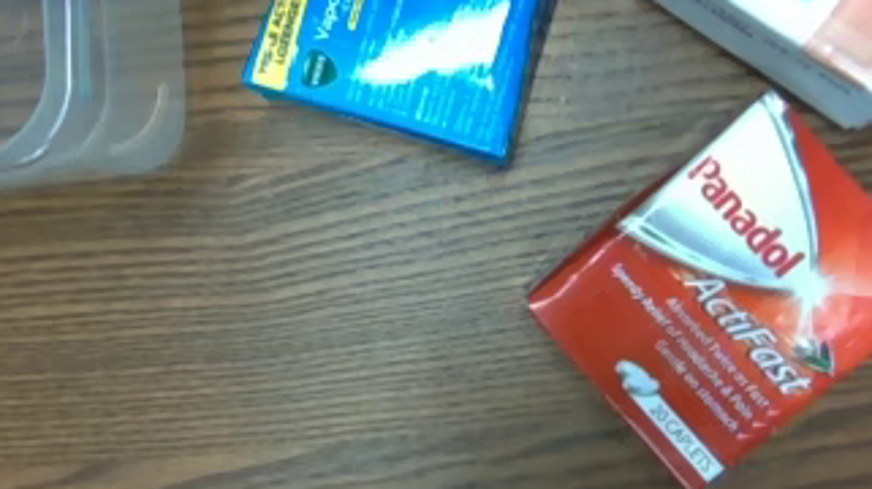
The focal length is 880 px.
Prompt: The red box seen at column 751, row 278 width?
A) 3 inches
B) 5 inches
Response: A)

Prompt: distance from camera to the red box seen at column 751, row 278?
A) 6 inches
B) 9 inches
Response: B)

